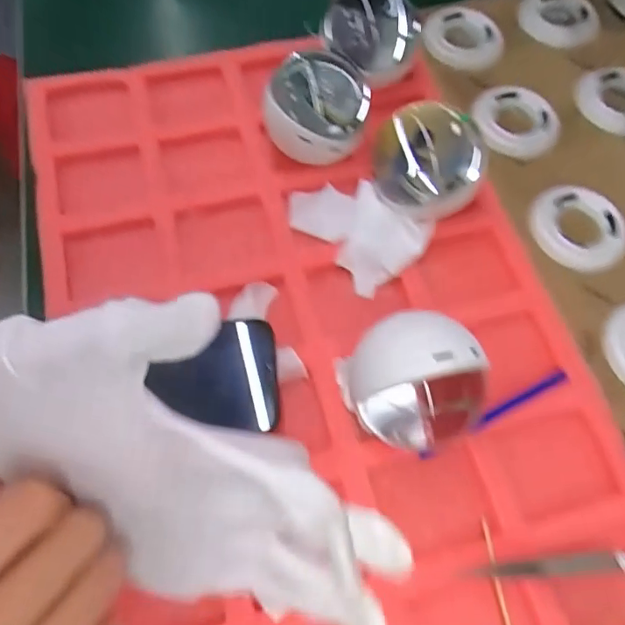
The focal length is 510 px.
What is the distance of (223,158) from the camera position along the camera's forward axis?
0.398m

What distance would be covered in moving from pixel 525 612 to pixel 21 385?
26.7 centimetres

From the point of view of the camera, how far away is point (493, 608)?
0.269 m

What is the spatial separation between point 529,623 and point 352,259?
0.235 meters

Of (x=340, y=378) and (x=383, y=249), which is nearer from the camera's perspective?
(x=340, y=378)

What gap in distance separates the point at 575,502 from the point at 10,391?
0.296 m

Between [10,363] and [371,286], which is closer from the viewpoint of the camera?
[10,363]

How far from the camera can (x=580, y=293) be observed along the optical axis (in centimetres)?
36.5

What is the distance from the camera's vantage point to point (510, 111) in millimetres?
428

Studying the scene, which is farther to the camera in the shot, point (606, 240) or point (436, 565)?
point (606, 240)

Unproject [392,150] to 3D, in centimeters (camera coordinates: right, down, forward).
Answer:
(5.5, -11.2, 35.1)

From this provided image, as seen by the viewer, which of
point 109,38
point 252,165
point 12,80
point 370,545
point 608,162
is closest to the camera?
point 370,545

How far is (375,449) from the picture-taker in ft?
0.998

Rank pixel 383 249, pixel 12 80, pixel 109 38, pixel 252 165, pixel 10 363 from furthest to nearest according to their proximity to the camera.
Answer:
pixel 12 80 > pixel 109 38 > pixel 252 165 > pixel 383 249 > pixel 10 363

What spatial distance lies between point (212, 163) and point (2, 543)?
30.1 cm

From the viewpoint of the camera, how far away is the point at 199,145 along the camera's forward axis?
0.405 m

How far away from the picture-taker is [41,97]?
15.96 inches

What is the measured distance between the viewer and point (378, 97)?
1.381 ft

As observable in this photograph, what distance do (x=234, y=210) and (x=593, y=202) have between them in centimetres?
27.6

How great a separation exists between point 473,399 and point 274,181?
8.53 inches

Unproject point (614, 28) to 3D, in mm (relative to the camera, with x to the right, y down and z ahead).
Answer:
(293, -275, 494)

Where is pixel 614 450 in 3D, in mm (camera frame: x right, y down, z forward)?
(183, 83, 308)

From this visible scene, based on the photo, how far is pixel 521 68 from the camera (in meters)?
0.488
